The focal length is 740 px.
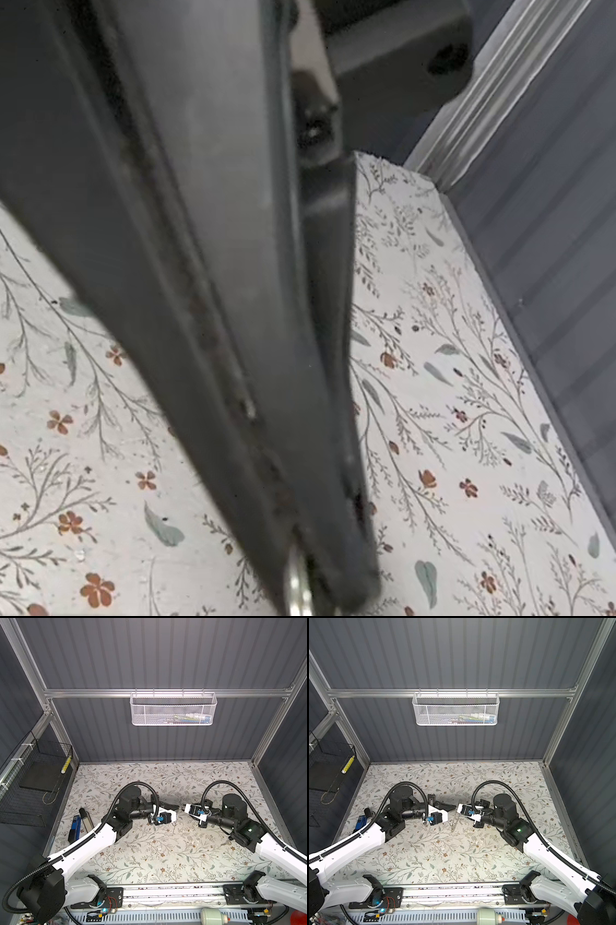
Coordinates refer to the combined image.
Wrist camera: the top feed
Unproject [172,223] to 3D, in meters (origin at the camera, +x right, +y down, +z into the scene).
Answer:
(-0.014, -0.008, 0.082)

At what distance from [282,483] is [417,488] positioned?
0.45 metres

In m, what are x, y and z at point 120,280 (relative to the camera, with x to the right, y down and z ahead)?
(-0.019, -0.002, 0.081)

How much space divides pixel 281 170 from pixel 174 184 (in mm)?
11

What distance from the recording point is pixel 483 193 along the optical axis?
0.86 meters

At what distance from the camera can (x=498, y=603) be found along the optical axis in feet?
1.56

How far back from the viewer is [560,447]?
2.093ft

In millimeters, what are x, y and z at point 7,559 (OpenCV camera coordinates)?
(-139, 112, 344)

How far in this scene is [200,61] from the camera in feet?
0.26

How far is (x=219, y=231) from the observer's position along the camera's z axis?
0.08m

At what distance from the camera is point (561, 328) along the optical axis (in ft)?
2.40

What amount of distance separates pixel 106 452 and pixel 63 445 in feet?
0.07

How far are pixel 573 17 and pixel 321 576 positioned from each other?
0.82 meters

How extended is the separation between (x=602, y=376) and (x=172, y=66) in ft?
2.21

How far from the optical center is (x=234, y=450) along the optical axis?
3.16 inches

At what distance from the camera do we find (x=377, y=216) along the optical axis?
74.3 centimetres

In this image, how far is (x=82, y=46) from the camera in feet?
0.28
